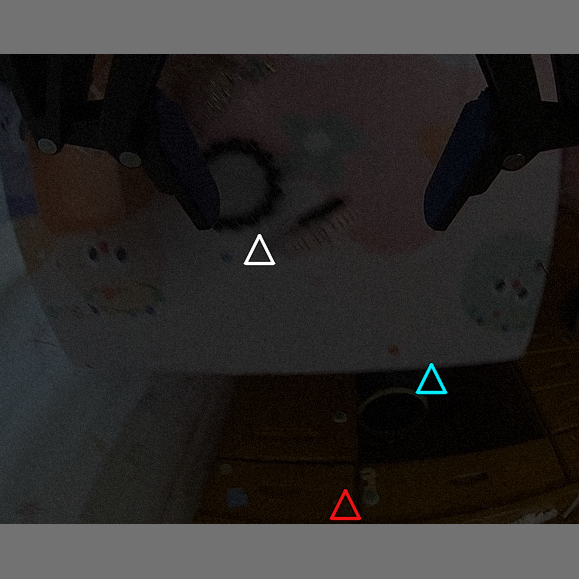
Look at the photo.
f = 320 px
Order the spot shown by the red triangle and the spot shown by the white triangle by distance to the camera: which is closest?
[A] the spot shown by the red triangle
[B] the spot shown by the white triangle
[B]
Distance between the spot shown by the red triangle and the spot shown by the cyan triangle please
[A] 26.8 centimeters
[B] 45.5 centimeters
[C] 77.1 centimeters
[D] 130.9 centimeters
[C]
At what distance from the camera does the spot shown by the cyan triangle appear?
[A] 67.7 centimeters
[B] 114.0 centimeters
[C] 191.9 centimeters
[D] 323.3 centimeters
[B]
